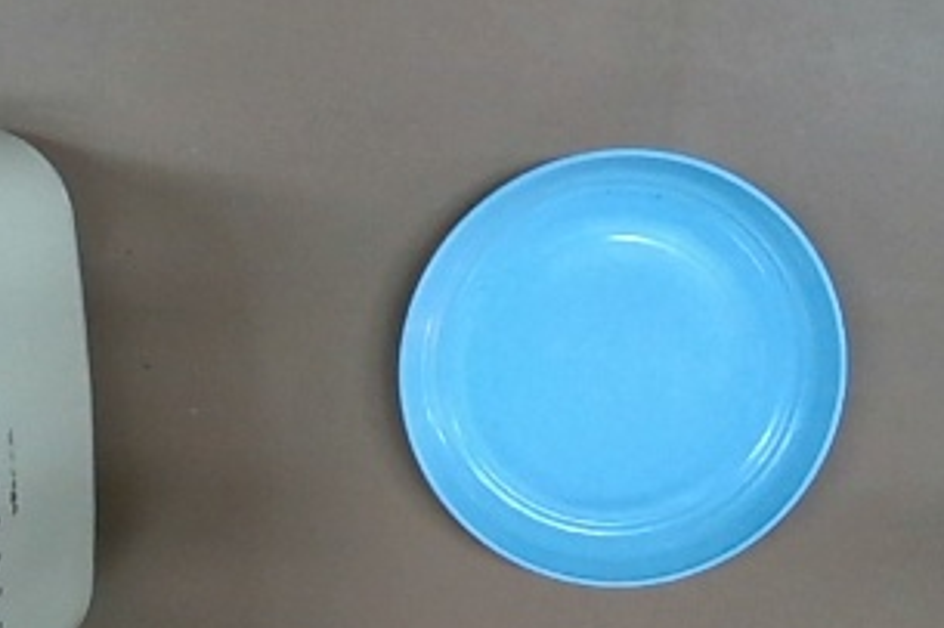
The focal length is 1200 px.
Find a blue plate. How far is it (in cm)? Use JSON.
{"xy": [623, 366], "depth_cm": 54.7}
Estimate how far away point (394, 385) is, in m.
0.556
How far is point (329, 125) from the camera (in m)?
0.535
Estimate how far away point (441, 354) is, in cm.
54.1
